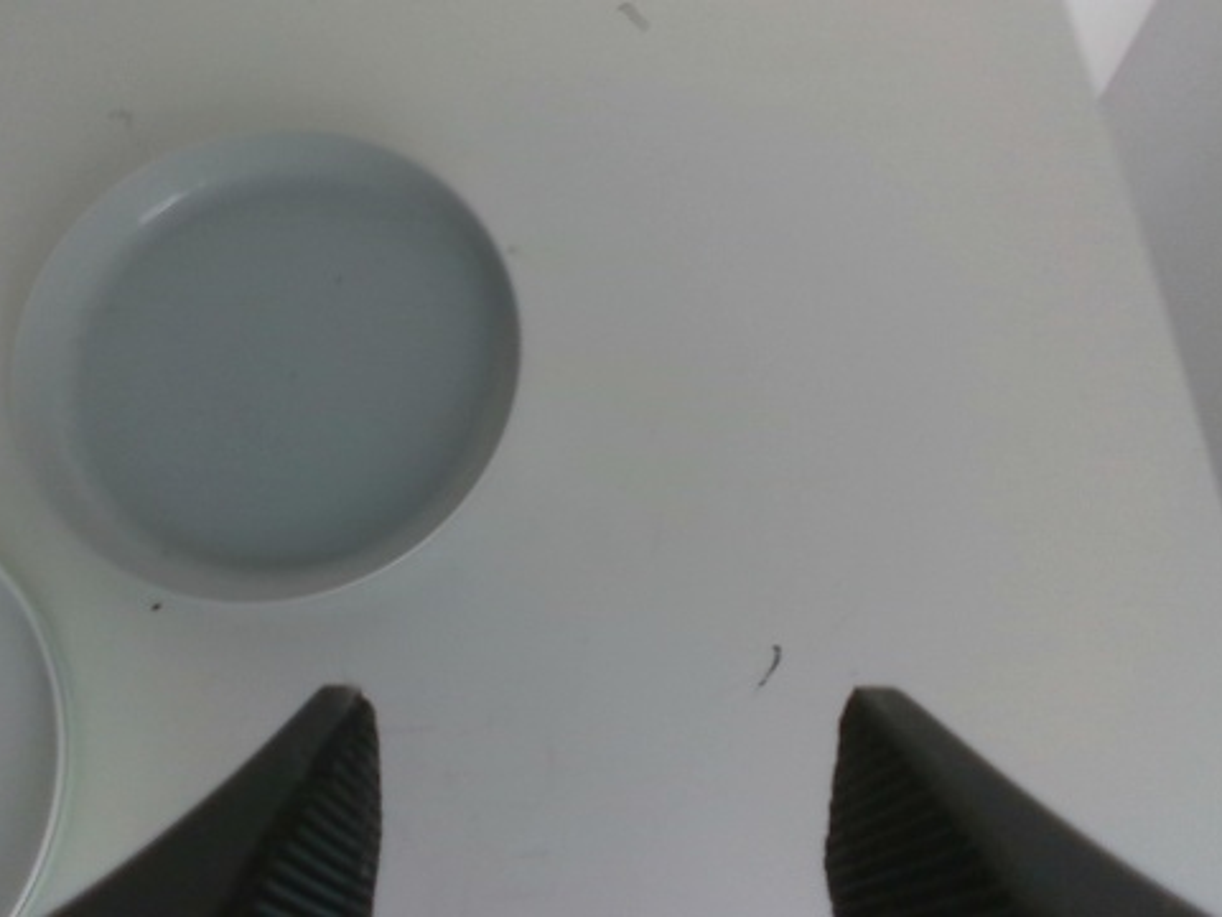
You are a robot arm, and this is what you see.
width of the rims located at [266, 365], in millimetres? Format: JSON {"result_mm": 182}
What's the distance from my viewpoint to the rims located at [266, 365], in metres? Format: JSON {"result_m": 0.431}
